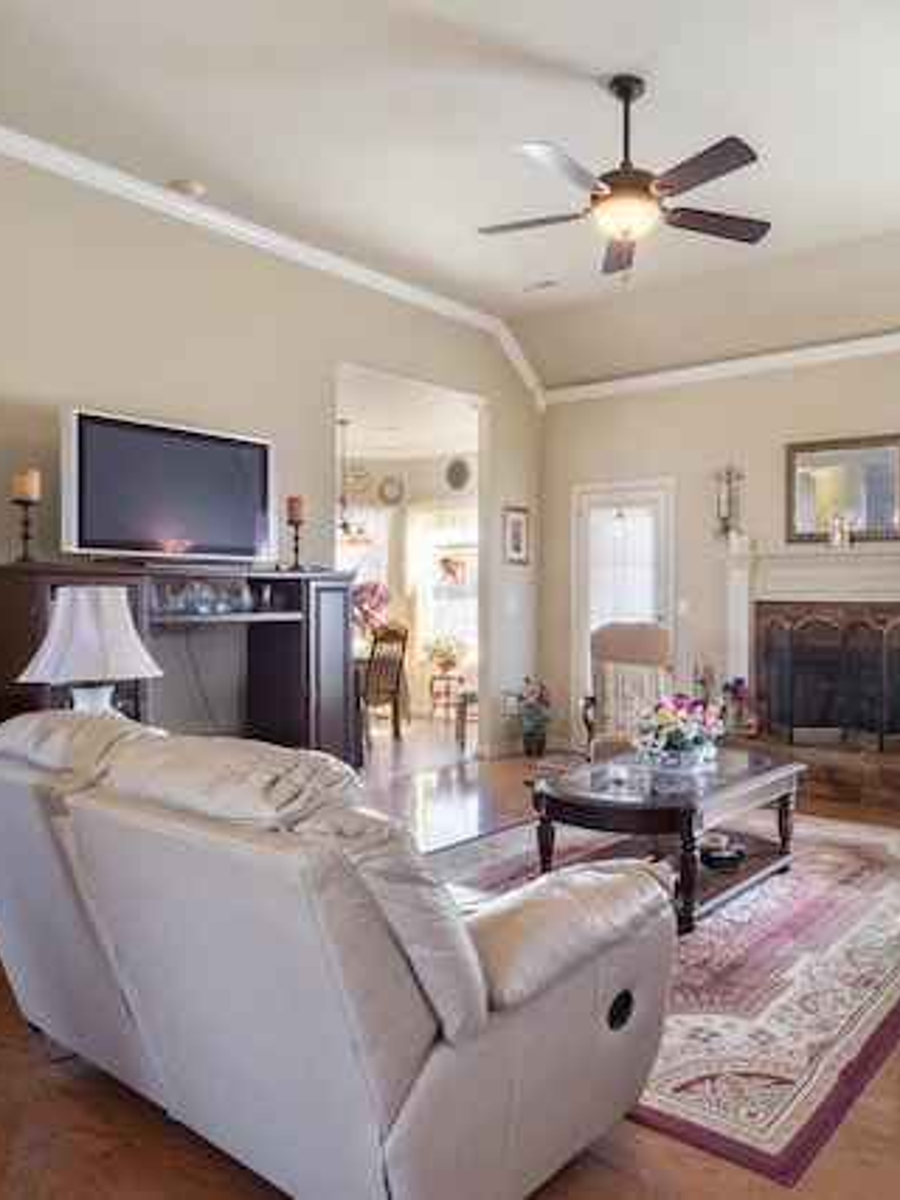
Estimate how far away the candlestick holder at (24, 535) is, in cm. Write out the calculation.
Opposite edges: (24, 501), (24, 562)
Real span: about 28.8 cm
Span in pixels = 562 - 501 = 61 px
Focal length: about 880 px
Depth = focal length * real span / span in pixels = 880 * 28.8 / 61 = 415.5 cm
